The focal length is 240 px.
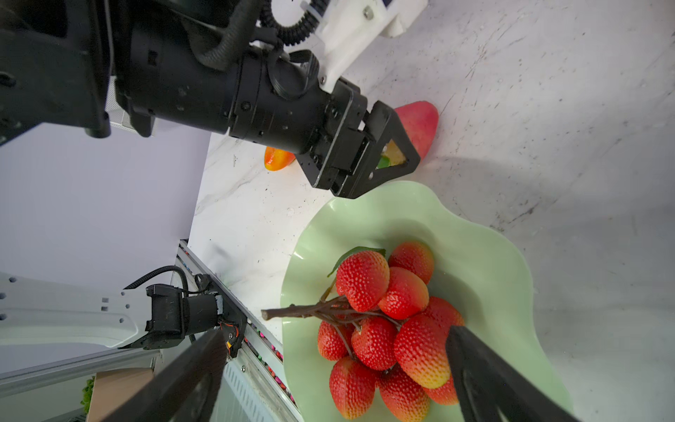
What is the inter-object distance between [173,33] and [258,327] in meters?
0.39

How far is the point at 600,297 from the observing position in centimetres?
15.4

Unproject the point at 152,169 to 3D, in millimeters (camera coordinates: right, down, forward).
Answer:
(-466, -83, 611)

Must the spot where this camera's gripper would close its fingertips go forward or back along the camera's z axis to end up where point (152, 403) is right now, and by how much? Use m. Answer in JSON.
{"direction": "back", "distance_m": 0.034}

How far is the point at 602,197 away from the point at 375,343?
0.18 metres

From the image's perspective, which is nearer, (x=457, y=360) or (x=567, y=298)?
(x=457, y=360)

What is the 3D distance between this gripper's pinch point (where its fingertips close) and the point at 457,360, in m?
0.05

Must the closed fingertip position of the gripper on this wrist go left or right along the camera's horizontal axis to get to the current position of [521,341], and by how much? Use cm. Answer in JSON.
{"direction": "right", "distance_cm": 10.6}

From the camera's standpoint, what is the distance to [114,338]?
331 millimetres

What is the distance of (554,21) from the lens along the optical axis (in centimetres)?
18.8

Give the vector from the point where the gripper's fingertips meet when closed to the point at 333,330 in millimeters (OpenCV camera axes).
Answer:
(1, 50, 108)

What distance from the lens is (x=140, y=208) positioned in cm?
61.4

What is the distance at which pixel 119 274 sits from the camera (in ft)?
2.04

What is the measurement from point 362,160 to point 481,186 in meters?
0.12

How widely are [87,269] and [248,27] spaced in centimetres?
75.9

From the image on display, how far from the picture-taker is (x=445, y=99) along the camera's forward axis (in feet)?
0.78

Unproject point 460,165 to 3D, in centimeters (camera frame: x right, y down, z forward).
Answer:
(11.8, -3.3, 22.0)

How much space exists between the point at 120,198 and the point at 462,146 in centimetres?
74.1

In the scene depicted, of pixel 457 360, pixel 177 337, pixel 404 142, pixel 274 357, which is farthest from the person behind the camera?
pixel 177 337

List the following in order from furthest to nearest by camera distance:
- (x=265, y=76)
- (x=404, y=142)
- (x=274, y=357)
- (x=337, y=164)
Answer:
1. (x=274, y=357)
2. (x=404, y=142)
3. (x=337, y=164)
4. (x=265, y=76)

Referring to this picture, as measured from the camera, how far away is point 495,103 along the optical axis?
20.8 centimetres

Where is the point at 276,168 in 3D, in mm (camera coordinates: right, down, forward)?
(-88, -51, 371)

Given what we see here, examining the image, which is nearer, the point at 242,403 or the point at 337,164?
the point at 337,164

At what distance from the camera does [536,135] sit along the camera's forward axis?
0.19 m

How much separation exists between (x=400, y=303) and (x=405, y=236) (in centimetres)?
7.1

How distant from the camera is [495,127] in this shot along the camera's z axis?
205mm

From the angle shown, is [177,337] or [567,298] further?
[177,337]
